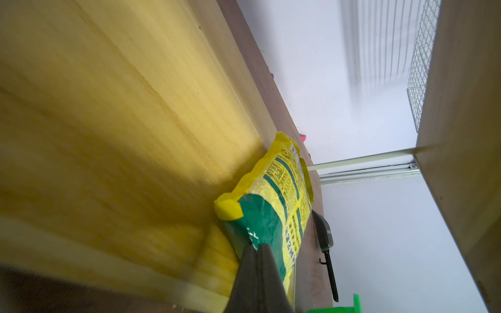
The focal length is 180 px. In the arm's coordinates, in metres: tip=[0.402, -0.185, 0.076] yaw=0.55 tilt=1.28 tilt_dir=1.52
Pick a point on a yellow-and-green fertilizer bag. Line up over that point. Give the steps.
Yellow-and-green fertilizer bag: pixel (263, 212)
Where the gripper would land: (213, 252)
Offset right in the image ≈ 0.016 m
Offset up in the image ≈ 0.023 m
Image right, in the arm's axes = (cos(yaw), sin(yaw)) = (cos(0.55), sin(0.55)) = (0.853, 0.523)
Image up, in the arm's axes = (-sin(yaw), cos(yaw)) = (-0.523, 0.853)
Move = offset right · image right + offset up · image up = 0.016 · (0.853, 0.523) + 0.023 · (-0.523, 0.853) = (0.002, 0.028) m
New position = tip + move = (0.402, -0.185) + (0.002, 0.028) = (0.404, -0.157) m
Length of the move = √(0.002² + 0.028²) = 0.028 m
Lined up before the move (within 0.02 m)? 0.028 ≥ 0.02, so no
